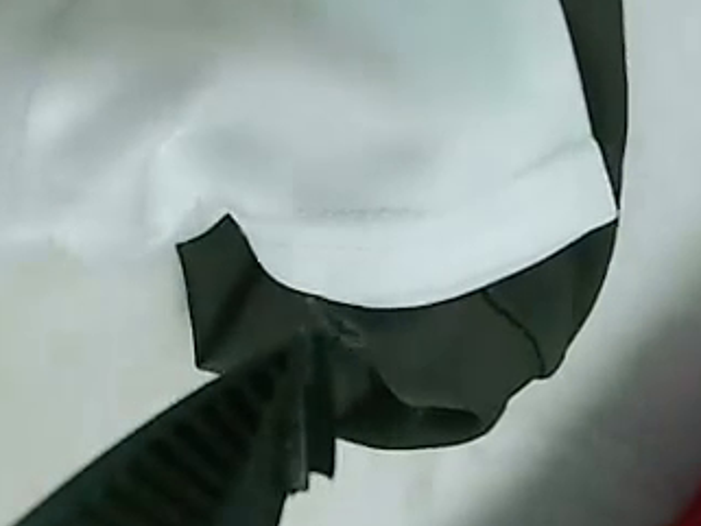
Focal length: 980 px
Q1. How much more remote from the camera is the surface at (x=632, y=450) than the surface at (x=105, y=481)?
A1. Just about 0.117 meters.

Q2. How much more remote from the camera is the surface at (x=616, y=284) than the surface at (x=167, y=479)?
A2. Just about 0.104 meters.

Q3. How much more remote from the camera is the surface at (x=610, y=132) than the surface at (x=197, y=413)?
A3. Just about 0.080 meters.

